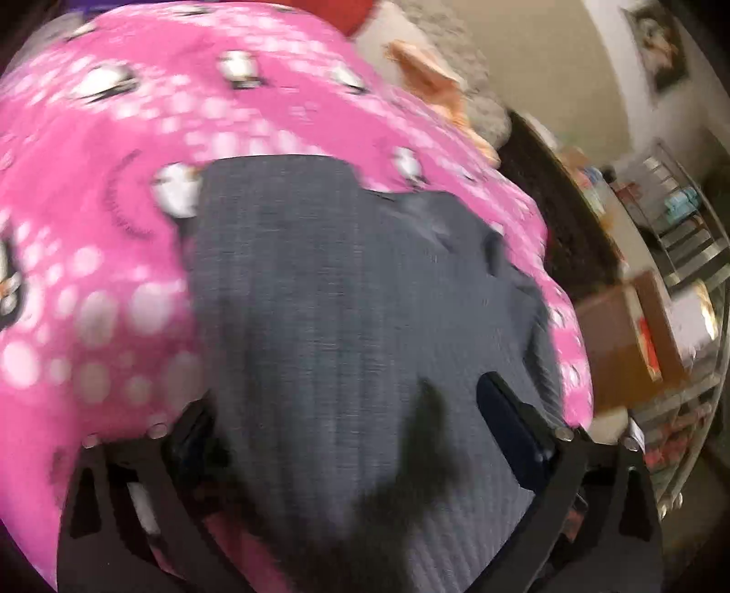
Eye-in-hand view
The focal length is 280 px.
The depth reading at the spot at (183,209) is 4.4 inches.
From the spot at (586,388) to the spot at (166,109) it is 31.2 inches.
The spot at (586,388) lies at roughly 18.5 inches from the camera.
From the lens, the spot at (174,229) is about 4.2 inches away.
